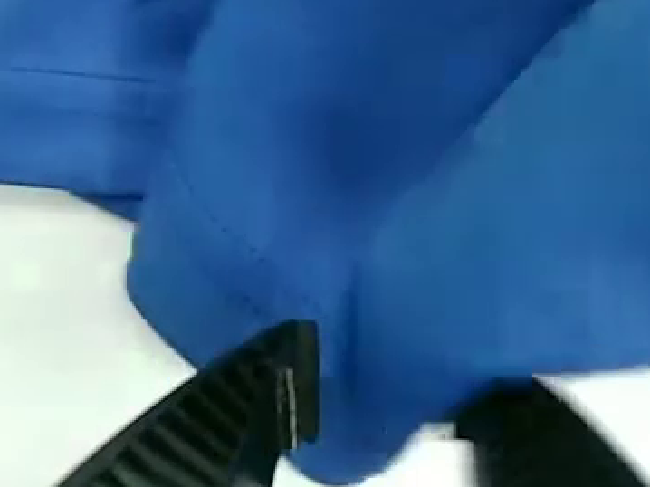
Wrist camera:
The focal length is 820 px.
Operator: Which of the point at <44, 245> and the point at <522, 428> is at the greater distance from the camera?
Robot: The point at <44, 245>.
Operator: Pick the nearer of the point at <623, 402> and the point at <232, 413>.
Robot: The point at <232, 413>.
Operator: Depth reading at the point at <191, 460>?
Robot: About 99 mm.
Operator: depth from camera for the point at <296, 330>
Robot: About 128 mm.
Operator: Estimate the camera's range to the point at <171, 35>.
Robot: About 143 mm.
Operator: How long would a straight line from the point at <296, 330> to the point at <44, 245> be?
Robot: About 60 mm.
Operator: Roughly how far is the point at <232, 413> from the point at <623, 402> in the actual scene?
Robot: About 97 mm.
